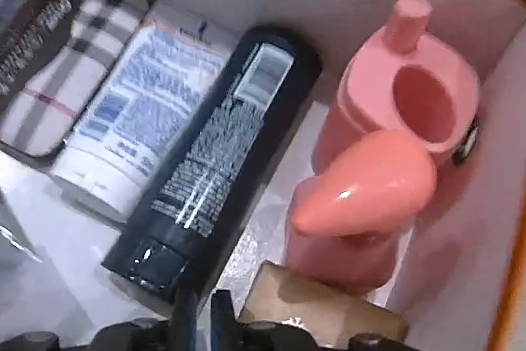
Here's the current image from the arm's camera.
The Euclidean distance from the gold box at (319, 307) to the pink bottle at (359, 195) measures 2.4 inches.
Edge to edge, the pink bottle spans 1.1 inches.
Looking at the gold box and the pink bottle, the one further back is the gold box.
